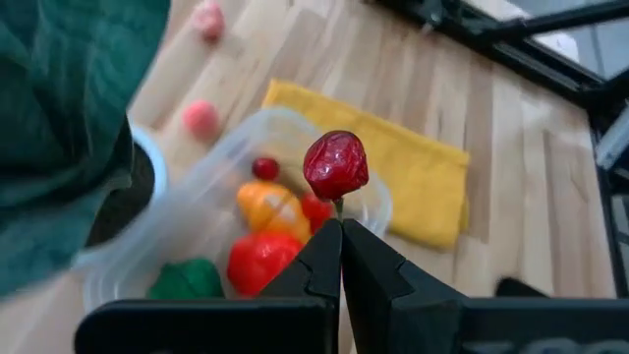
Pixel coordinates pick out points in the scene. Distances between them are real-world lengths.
est. distance point [280, 57] to point [65, 296]	29.6 cm
depth to point [565, 202]	42.1 cm
point [100, 250] depth from viewpoint	17.4 cm
